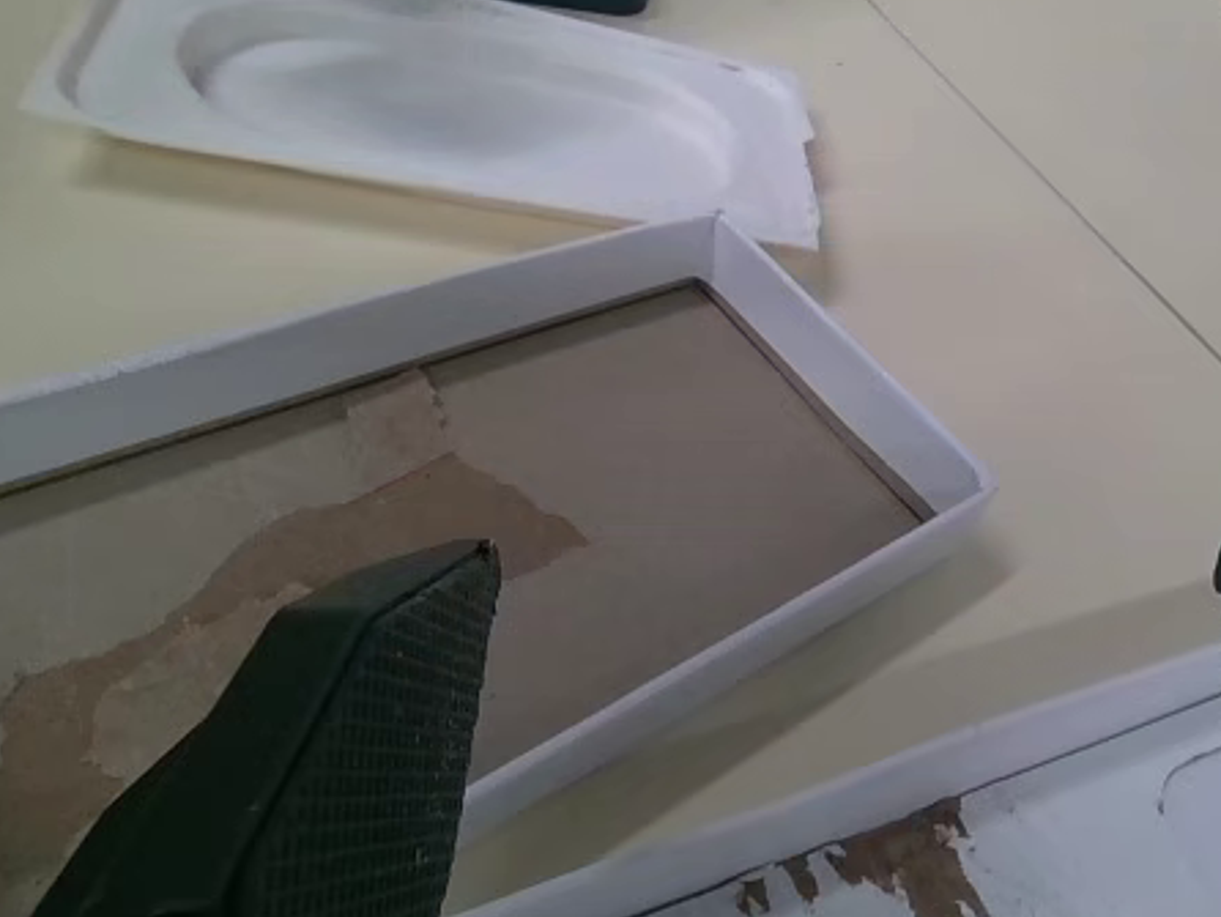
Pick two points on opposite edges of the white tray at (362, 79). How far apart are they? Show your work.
Actual span ≈ 18.2 cm
Endpoints: (81, 16), (813, 181)
Span in the image = √((813 − 81)² + (181 − 16)²) = 750 px
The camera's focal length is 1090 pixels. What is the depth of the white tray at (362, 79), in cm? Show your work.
Depth = focal length × actual span ÷ span in the image = 1090 × 18.2 ÷ 750 = 26.5 cm
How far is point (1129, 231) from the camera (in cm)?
34.6
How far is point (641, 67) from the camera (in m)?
0.31
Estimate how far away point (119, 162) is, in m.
0.23
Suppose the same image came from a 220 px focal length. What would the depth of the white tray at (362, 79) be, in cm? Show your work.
Depth = focal length × actual span ÷ span in the image = 220 × 18.2 ÷ 750 = 5.3 cm
